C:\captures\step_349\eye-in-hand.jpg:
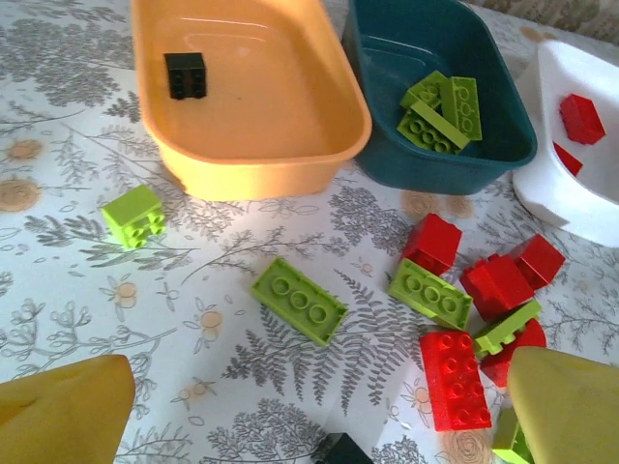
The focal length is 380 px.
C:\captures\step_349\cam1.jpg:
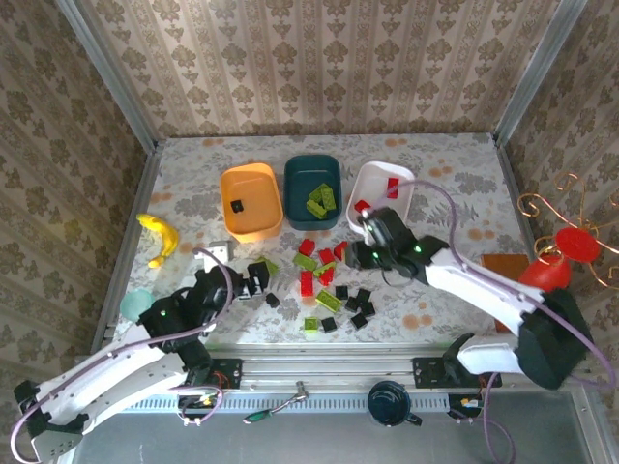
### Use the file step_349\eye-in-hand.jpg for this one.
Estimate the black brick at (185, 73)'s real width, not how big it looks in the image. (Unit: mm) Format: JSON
{"estimate_mm": 30}

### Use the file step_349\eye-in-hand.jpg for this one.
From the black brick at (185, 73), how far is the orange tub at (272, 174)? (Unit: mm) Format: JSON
{"estimate_mm": 131}

